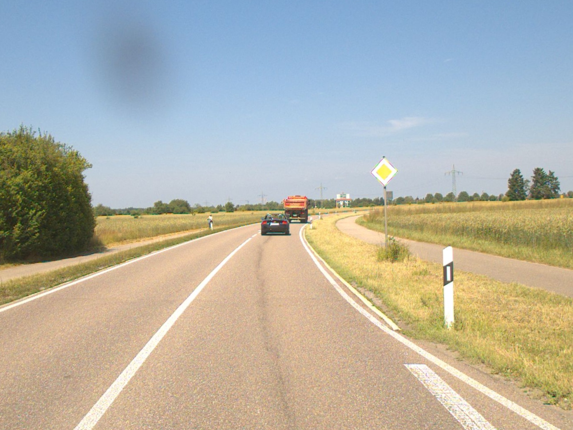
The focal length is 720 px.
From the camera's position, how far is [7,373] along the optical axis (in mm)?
6780

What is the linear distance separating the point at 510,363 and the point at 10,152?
28.4 m

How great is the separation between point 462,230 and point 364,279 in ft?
68.2

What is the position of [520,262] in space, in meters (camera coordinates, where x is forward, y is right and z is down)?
(20.81, 6.71, 1.29)

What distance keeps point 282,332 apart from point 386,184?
42.0 ft

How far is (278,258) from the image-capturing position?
922 inches

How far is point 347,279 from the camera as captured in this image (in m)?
16.6

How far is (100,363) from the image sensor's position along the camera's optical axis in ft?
24.0

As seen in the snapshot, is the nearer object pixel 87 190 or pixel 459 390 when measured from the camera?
pixel 459 390

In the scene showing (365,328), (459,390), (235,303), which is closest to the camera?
(459,390)

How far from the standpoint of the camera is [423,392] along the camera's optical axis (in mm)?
6256

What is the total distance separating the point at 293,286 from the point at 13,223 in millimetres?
19788

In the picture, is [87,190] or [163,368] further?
[87,190]

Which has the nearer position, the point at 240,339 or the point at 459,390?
the point at 459,390

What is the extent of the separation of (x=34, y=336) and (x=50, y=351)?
3.73 feet

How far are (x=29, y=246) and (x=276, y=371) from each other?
85.9ft

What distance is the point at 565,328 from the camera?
10.2 m

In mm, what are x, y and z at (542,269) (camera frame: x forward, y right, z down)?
(18206, 6414, 1313)

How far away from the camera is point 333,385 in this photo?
21.1 ft

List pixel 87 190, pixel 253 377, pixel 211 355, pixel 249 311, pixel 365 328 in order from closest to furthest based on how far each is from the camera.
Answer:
pixel 253 377
pixel 211 355
pixel 365 328
pixel 249 311
pixel 87 190

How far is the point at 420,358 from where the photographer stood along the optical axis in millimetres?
7663

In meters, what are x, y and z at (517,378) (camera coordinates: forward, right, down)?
(6.92, 2.20, 1.48)

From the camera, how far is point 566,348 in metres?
8.91
